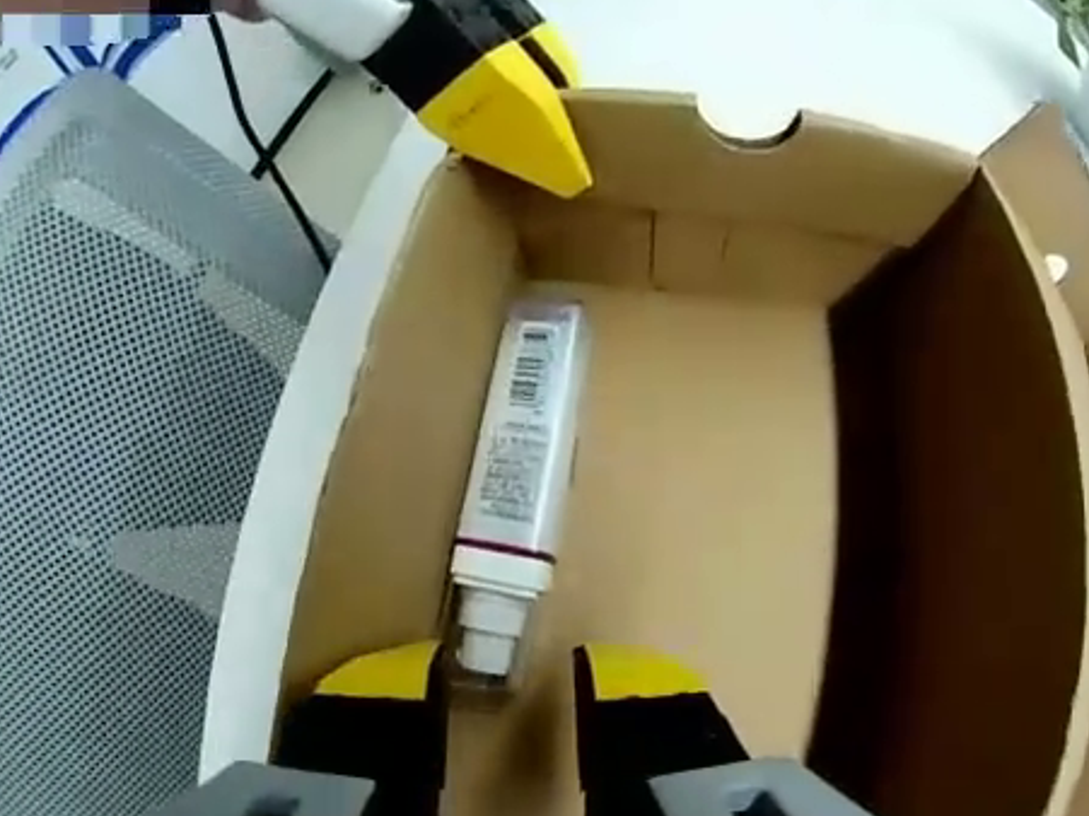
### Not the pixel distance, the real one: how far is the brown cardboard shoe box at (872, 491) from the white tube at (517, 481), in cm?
The brown cardboard shoe box at (872, 491) and the white tube at (517, 481) sit about 12 cm from each other.

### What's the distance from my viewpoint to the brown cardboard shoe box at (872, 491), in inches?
The estimated depth of the brown cardboard shoe box at (872, 491) from the camera is 5 in.

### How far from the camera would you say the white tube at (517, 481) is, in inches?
The range from the camera to the white tube at (517, 481) is 5 in.

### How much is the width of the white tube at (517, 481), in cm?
The white tube at (517, 481) measures 3 cm across.

